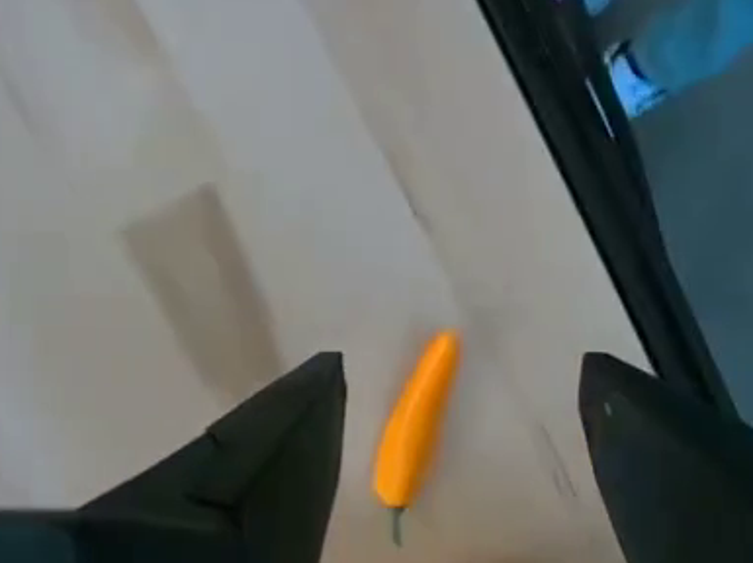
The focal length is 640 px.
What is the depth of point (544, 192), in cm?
21.7
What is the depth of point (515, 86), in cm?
21.2
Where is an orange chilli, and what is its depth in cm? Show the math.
Location: (415, 419)
Endpoints: (389, 507), (439, 334)
Size in pixels = √((439 - 389)² + (507 - 334)²) = 180 px
Real size ≈ 5.9 cm
Depth = focal length × real size / size in pixels = 640 × 5.9 / 180 = 21.0 cm
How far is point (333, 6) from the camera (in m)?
0.198
